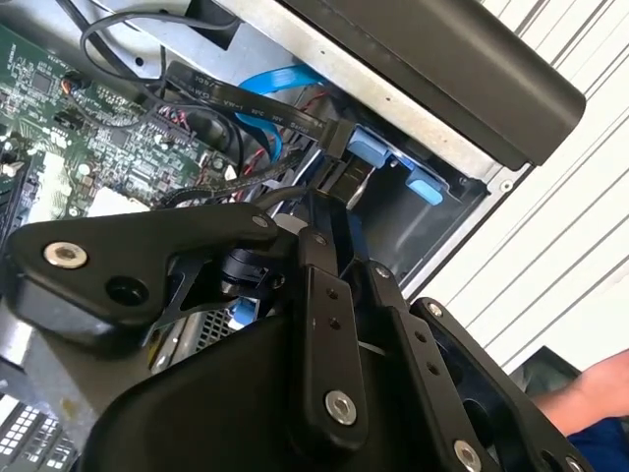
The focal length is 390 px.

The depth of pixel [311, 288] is 4 inches.
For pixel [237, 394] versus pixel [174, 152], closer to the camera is pixel [237, 394].
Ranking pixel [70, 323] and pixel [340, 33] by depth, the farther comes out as pixel [340, 33].
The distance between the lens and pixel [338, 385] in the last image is 3 inches.
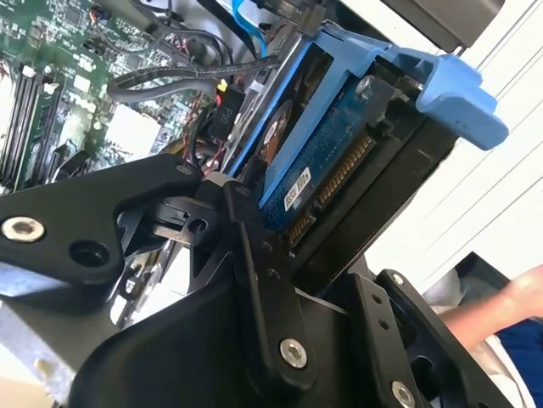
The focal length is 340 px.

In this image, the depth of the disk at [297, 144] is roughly 5 inches.
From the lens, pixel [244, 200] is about 4 inches away.
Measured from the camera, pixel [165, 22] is 12 inches away.
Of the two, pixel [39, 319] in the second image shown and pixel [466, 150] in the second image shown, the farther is pixel [466, 150] in the second image shown.
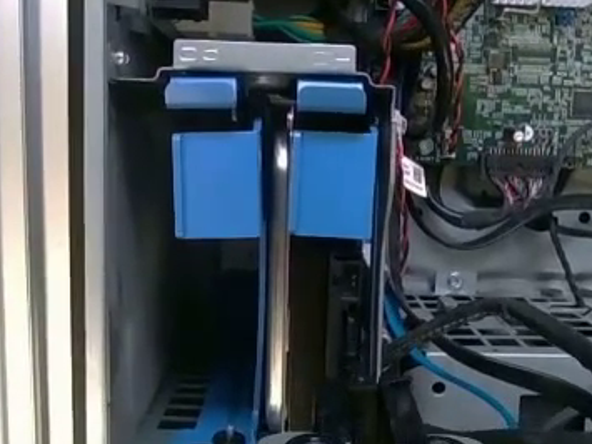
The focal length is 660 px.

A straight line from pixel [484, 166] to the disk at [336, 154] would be 6 inches long.
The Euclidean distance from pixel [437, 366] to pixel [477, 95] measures 5 inches.
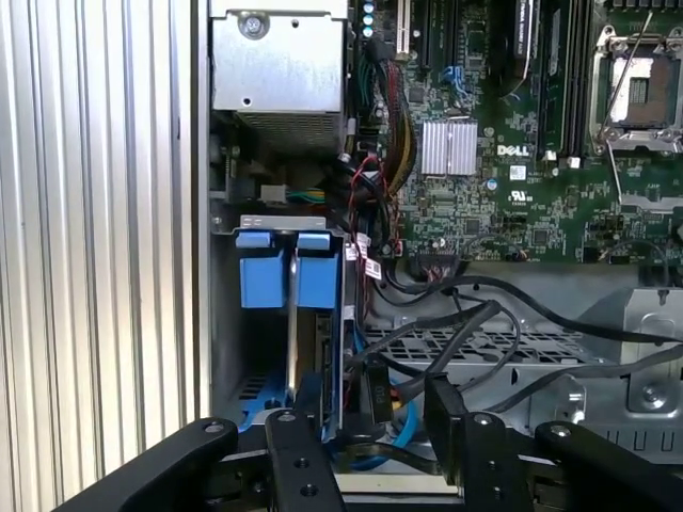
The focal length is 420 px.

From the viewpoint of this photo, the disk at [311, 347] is 9 inches away.
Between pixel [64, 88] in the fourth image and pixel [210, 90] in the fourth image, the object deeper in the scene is pixel [64, 88] in the fourth image.
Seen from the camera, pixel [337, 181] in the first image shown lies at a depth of 7 inches.
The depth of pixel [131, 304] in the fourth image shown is 15 inches.
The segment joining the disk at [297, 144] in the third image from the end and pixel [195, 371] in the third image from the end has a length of 3 inches.
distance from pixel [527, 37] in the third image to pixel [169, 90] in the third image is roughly 8 inches
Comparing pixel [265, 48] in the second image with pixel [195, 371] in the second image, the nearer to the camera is pixel [195, 371] in the second image.
